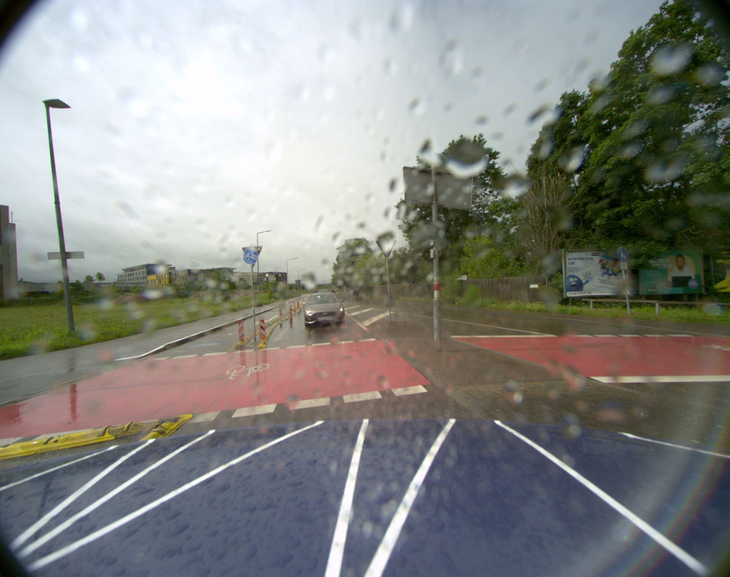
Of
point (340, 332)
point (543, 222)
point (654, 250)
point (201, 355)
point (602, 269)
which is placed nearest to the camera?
point (201, 355)

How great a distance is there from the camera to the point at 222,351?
25.9 ft

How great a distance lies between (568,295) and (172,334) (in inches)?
778

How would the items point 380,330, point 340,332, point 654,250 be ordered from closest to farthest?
point 380,330 → point 340,332 → point 654,250

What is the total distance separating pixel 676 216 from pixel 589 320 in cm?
736

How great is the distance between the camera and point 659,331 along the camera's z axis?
27.6 feet

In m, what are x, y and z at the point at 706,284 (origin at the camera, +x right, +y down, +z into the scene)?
(19.32, -0.37, 14.58)

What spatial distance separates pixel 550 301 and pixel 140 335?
20.3m

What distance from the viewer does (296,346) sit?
7804 mm

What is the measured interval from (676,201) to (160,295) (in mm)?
78513

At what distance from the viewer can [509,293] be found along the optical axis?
669 inches

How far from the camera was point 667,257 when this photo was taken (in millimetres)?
14418

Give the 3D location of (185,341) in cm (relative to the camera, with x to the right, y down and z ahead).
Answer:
(-665, 183, 941)

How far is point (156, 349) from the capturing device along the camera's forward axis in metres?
8.11

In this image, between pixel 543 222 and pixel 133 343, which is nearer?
pixel 133 343

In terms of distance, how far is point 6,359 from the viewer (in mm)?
6967

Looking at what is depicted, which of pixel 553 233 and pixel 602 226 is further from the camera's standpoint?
pixel 553 233

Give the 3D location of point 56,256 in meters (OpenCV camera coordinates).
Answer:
(-10.66, -1.19, 8.80)

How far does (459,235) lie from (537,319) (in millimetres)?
29804

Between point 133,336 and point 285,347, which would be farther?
point 133,336

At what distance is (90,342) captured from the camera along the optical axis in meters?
8.95

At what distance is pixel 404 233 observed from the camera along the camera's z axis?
129ft

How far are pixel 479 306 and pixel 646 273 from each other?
28.9ft
